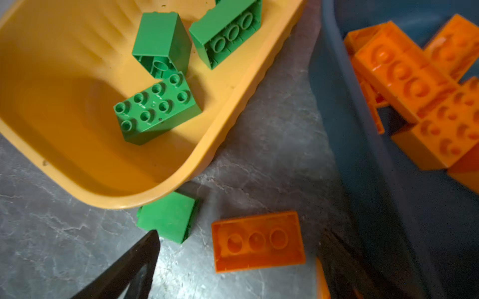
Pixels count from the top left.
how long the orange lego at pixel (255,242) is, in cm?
roughly 6.1 cm
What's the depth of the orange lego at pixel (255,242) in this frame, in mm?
roughly 114 mm
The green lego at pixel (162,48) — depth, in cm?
roughly 13.1 cm
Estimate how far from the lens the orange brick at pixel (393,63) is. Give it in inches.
roughly 4.9 in
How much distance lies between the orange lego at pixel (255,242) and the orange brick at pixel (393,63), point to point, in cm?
roughly 15.6 cm
